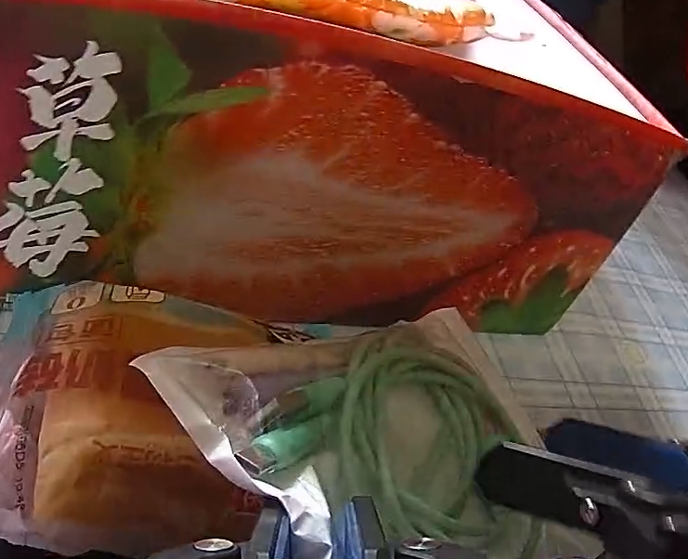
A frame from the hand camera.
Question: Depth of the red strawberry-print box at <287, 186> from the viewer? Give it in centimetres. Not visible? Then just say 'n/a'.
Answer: 23.3 centimetres

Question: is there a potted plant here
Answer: no

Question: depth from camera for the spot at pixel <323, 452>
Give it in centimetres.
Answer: 16.1 centimetres

